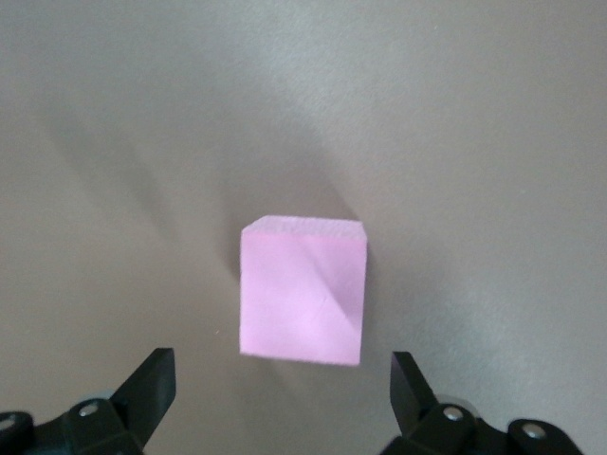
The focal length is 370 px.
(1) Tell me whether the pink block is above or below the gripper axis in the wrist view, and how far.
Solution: Up: 4.6 cm
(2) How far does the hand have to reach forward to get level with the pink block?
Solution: Approx. 1.3 cm
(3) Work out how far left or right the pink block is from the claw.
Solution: Right: 0.8 cm
